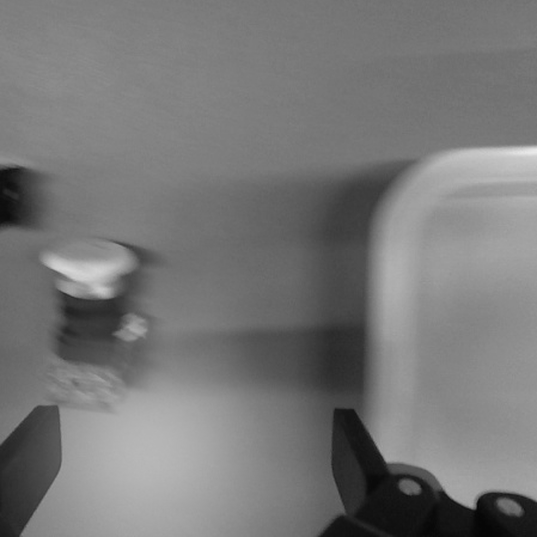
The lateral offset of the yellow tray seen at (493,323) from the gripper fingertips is 14.0 centimetres right.
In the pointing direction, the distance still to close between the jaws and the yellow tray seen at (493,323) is 6.4 centimetres.
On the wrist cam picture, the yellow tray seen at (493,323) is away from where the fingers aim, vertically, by 1.7 centimetres up.
